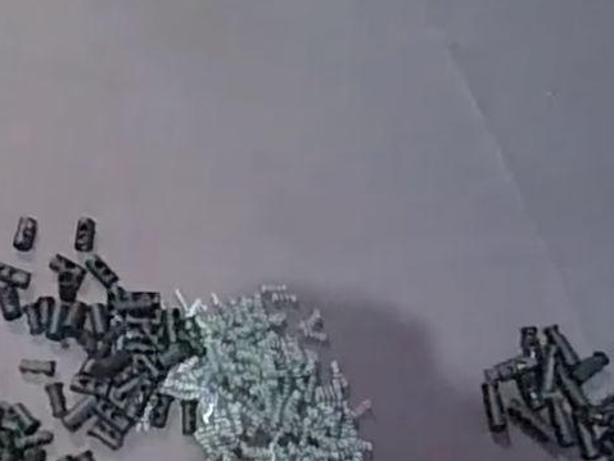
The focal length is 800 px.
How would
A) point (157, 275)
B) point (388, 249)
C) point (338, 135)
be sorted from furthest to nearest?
point (338, 135) → point (388, 249) → point (157, 275)

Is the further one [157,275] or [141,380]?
[157,275]

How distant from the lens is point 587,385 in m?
0.432

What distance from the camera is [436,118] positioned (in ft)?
1.825

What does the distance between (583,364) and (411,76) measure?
0.783ft

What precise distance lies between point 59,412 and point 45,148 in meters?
0.170

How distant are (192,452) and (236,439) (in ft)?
0.073

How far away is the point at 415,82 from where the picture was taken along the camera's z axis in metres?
0.572

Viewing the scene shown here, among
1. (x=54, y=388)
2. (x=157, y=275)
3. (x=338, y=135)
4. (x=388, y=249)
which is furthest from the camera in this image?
(x=338, y=135)

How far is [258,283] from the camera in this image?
438 mm

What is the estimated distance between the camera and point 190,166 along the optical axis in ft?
1.583

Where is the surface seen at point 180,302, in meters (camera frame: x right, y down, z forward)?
(-0.067, 0.038, 0.419)

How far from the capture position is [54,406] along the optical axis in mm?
371

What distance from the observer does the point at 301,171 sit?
1.640 feet

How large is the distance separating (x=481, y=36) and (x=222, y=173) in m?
0.246

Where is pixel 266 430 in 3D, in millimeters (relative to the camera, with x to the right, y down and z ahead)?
(-20, 97, 382)

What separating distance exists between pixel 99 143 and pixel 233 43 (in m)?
0.126

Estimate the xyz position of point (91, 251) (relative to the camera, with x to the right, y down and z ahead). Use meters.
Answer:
(-0.118, 0.011, 0.433)

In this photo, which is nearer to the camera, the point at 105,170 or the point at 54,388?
the point at 54,388

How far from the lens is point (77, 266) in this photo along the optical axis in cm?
41.9

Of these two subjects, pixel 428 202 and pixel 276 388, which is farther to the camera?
pixel 428 202

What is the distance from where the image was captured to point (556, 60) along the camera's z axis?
0.610 metres

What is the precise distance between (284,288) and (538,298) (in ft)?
0.495
